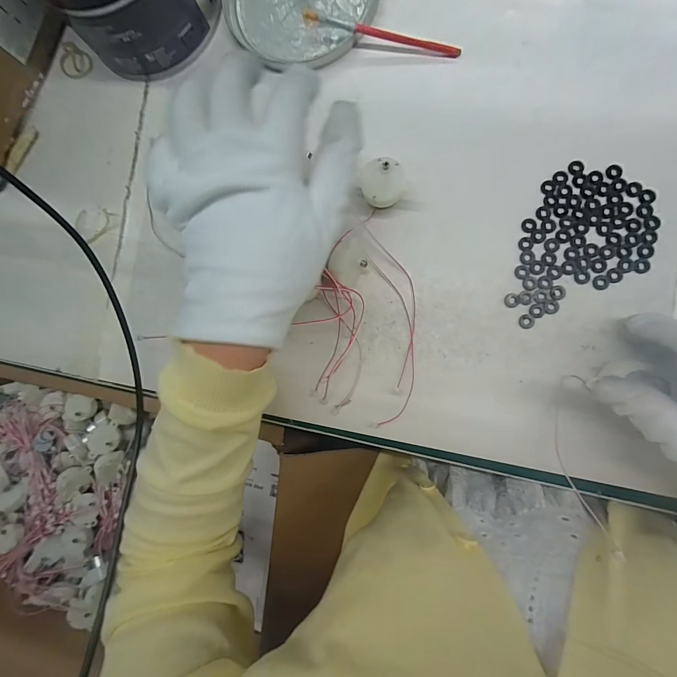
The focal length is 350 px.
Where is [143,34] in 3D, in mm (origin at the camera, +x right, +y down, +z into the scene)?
(-152, -237, 269)

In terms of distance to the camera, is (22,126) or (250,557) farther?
(250,557)

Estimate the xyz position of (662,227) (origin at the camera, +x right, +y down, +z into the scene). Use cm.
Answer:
(22.8, -7.8, 24.3)

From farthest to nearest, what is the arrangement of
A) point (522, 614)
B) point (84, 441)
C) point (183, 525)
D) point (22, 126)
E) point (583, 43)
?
point (84, 441) > point (22, 126) > point (583, 43) > point (183, 525) > point (522, 614)

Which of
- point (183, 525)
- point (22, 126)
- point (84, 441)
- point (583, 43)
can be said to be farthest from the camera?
point (84, 441)

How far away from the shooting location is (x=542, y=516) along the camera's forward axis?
0.238m

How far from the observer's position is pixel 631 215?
9.72 inches

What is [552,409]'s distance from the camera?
0.807 ft

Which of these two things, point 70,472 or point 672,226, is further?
point 70,472

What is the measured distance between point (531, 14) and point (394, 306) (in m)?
0.242

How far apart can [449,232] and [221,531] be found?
0.920ft

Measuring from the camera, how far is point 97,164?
1.025ft

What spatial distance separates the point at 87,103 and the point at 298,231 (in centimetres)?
29.6

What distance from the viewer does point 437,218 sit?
0.886 ft

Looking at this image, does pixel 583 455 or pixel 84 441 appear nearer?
pixel 583 455

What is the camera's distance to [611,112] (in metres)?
0.253

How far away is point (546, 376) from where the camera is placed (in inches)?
9.82

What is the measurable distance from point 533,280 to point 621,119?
13.2cm

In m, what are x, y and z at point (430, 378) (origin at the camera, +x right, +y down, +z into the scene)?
(0.069, 0.030, 0.261)

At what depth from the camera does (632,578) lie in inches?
6.96

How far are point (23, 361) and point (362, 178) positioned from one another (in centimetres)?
34.8

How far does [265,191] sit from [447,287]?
15.5 centimetres

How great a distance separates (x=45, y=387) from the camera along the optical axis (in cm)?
44.1
